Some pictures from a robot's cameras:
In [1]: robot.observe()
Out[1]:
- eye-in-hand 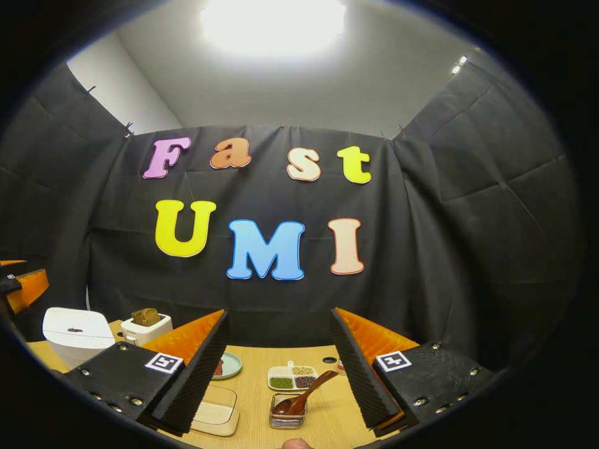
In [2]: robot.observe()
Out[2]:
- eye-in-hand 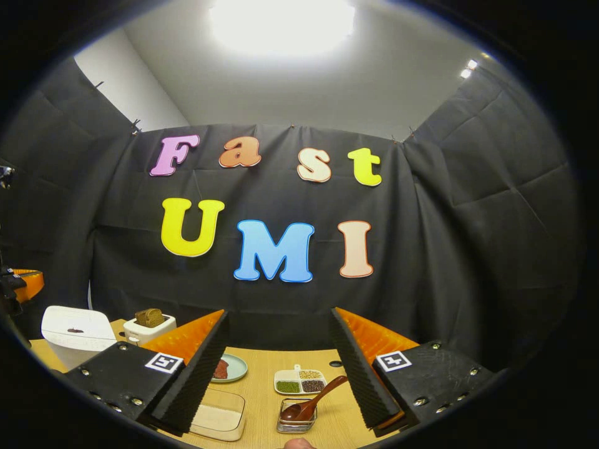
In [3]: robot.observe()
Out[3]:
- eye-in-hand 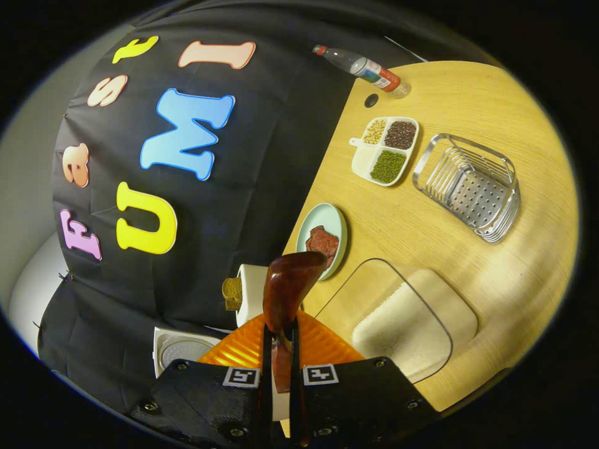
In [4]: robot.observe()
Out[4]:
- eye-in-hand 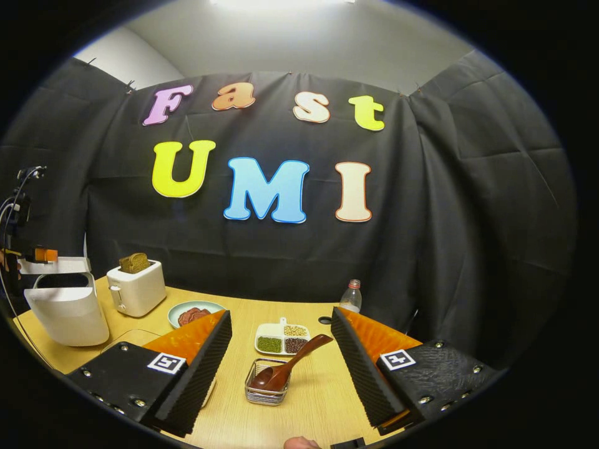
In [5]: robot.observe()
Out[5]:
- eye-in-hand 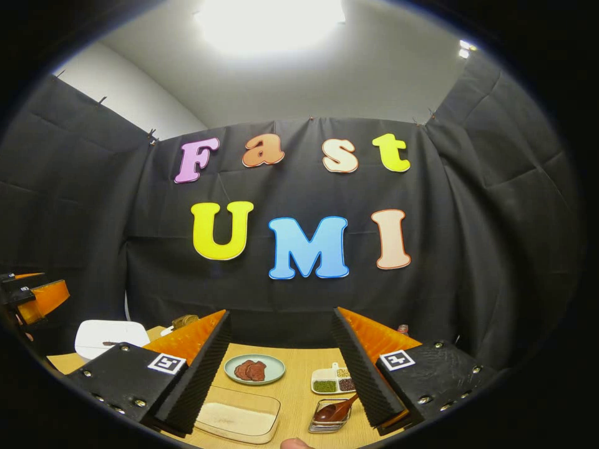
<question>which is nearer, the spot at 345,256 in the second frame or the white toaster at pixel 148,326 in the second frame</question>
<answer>the white toaster at pixel 148,326 in the second frame</answer>
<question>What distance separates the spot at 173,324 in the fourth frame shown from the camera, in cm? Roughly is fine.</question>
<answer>43 cm</answer>
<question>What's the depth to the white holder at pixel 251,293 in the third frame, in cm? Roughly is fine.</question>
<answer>47 cm</answer>
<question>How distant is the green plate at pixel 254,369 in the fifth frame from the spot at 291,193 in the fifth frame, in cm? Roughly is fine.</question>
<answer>86 cm</answer>
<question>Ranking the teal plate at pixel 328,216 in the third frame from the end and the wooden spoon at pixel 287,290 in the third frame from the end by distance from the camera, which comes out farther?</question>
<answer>the teal plate</answer>
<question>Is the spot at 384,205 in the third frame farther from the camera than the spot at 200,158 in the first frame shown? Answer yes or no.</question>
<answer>no</answer>
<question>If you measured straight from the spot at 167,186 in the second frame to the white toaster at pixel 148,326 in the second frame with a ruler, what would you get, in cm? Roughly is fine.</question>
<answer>82 cm</answer>
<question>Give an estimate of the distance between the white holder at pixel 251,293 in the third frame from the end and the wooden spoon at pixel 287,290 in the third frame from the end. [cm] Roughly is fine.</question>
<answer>42 cm</answer>
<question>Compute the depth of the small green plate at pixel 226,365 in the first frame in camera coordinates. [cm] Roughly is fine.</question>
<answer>49 cm</answer>
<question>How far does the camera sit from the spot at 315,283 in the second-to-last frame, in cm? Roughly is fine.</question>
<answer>85 cm</answer>
